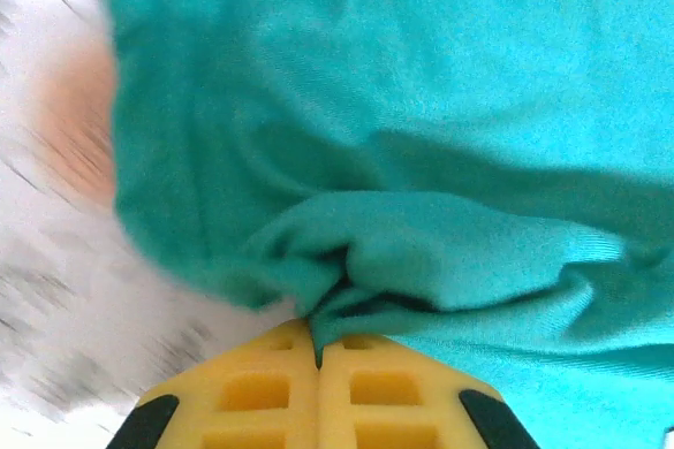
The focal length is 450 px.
Aligning the claw with the teal cloth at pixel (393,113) in the gripper's own frame takes 0.8 inches to the right and 1.5 inches up.
Along the tool axis, the teal cloth sits beyond the tool tip by 1.6 inches.
